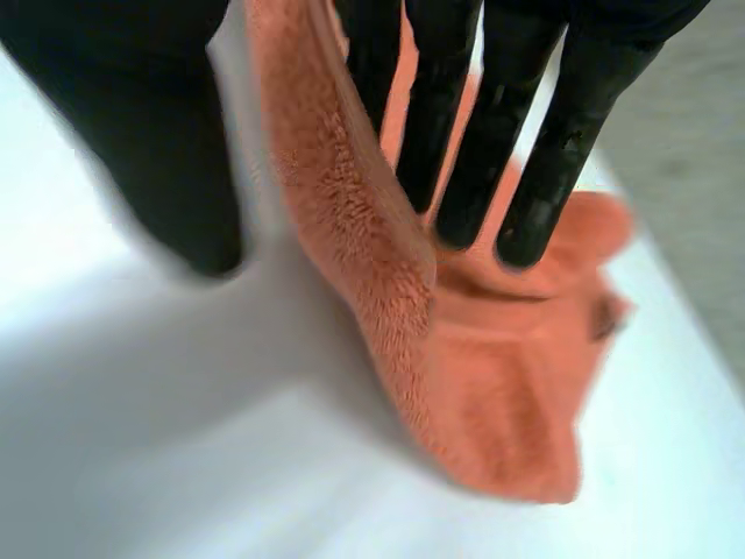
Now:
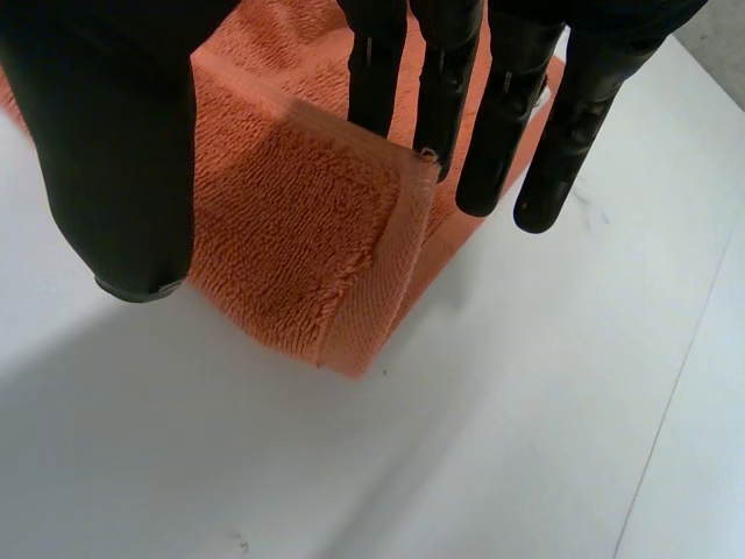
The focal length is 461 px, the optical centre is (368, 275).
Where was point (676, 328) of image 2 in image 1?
out of view
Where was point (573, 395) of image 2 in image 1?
out of view
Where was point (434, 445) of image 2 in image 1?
out of view
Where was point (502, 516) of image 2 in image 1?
out of view
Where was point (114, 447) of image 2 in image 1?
out of view
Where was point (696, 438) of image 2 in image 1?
out of view
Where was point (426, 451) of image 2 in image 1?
out of view
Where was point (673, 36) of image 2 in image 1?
[688, 302]
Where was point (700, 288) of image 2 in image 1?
out of view
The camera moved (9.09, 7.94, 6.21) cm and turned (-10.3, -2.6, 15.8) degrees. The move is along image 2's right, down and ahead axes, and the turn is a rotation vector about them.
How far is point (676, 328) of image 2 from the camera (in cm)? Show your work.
Same point in image 1: out of view, so can't triangulate
Estimated depth ≈ 27.3 cm
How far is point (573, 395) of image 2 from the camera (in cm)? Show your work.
Same point in image 1: out of view, so can't triangulate
Estimated depth ≈ 21.5 cm
